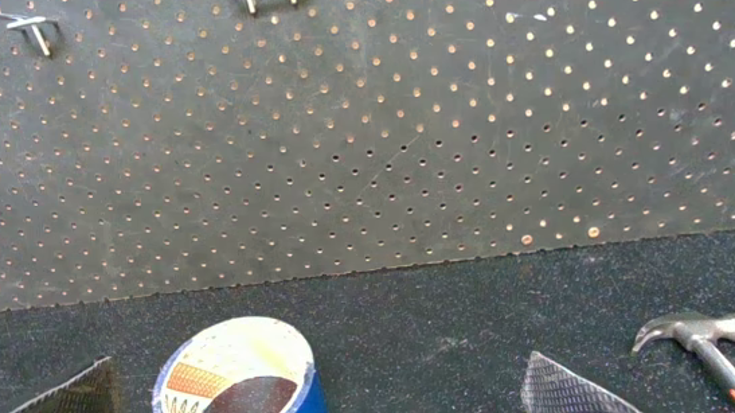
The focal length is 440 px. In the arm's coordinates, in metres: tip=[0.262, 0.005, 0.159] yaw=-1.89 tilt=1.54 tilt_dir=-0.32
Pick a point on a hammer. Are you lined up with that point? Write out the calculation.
Hammer: at (694, 336)
Going straight down, the gripper lands: below the image
Gap right in the image ≈ 0.192 m
Gap up in the image ≈ 0.119 m
Image right, in the arm's axes = (cos(yaw), sin(yaw)) = (cos(-1.89), sin(-1.89)) = (-0.314, -0.949)
Image up, in the arm's axes = (-sin(yaw), cos(yaw)) = (0.949, -0.314)
Move = gap right × image right + gap up × image up = 0.192 × (-0.314, -0.949) + 0.119 × (0.949, -0.314) = (0.053, -0.220) m
New position = tip + move = (0.262, 0.005) + (0.053, -0.220) = (0.315, -0.215) m
Length of the move = √(0.053² + (-0.220)²) = 0.226 m
Lined up (within 0.02 m)? 0.226 ≥ 0.02, so no
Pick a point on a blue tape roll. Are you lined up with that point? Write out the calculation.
Blue tape roll: at (241, 397)
Going straight down, the gripper lands: below the image
Gap right in the image ≈ -0.080 m
Gap up in the image ≈ 0.117 m
Image right, in the arm's axes = (cos(yaw), sin(yaw)) = (cos(-1.89), sin(-1.89)) = (-0.314, -0.949)
Image up, in the arm's axes = (-sin(yaw), cos(yaw)) = (0.949, -0.314)
Move = gap right × image right + gap up × image up = -0.080 × (-0.314, -0.949) + 0.117 × (0.949, -0.314) = (0.136, 0.039) m
New position = tip + move = (0.262, 0.005) + (0.136, 0.039) = (0.398, 0.044) m
Length of the move = √(0.136² + 0.039²) = 0.141 m
Lined up (within 0.02 m)? 0.141 ≥ 0.02, so no
